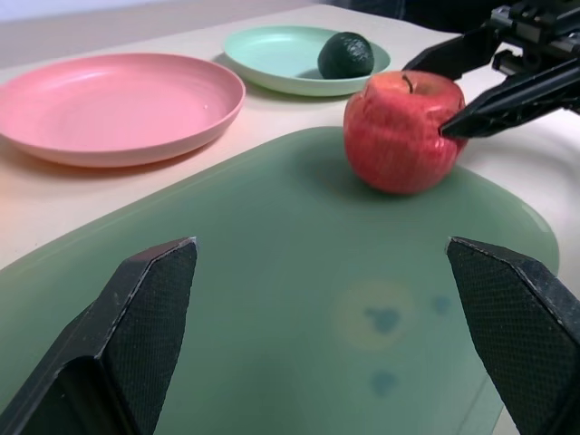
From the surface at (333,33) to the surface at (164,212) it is 37.1 centimeters.
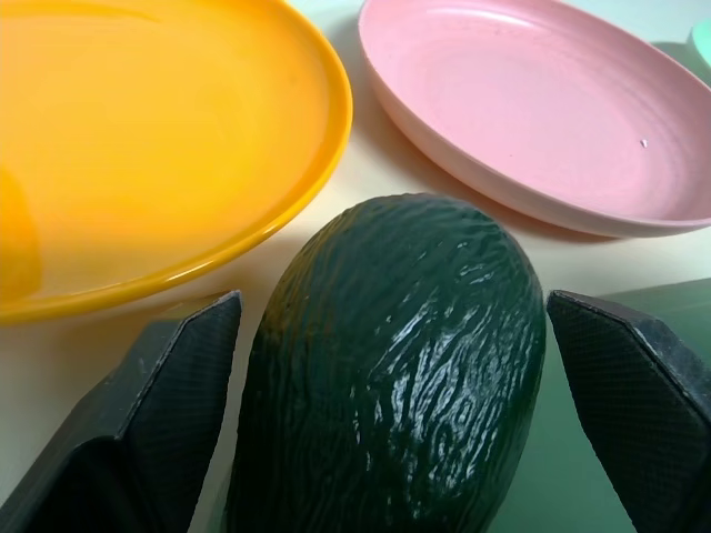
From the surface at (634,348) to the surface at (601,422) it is 1.8 centimeters.
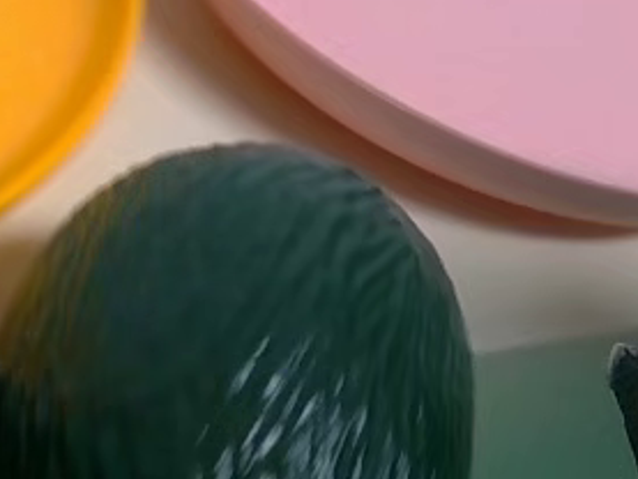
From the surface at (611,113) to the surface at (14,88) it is 14.6 centimeters.
